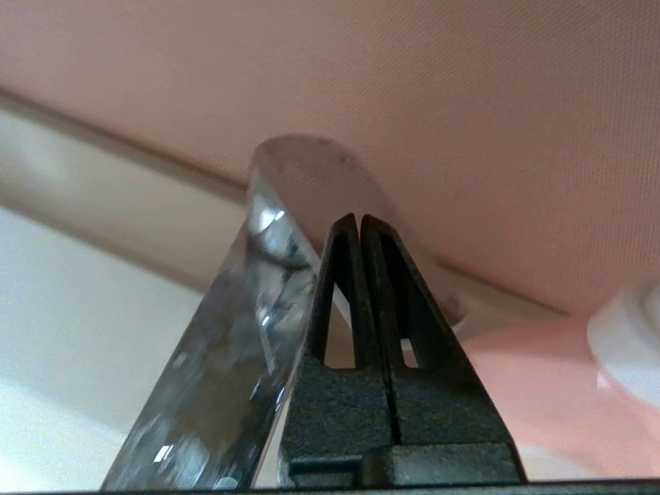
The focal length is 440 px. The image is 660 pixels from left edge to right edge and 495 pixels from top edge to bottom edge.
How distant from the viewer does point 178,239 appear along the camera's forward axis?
0.968 feet

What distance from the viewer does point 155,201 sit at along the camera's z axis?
0.294 m

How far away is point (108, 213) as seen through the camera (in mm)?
302

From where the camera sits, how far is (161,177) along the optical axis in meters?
0.290

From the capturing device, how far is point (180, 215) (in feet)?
0.959

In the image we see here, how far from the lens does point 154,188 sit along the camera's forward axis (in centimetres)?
29.2

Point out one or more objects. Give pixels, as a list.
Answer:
- faucet lever (264, 274)

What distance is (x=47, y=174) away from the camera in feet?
1.006
